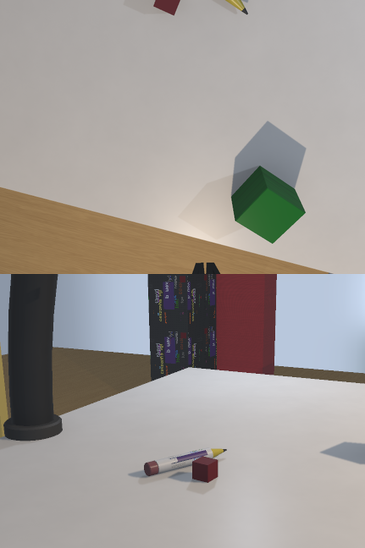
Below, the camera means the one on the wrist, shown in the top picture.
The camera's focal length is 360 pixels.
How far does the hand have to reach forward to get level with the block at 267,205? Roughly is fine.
Roughly 26 cm.
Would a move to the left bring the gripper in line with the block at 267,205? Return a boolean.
False
